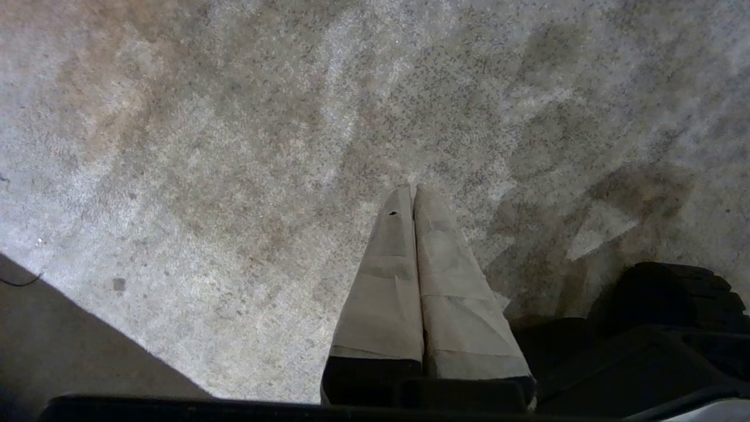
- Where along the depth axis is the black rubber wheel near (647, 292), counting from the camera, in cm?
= 43.8
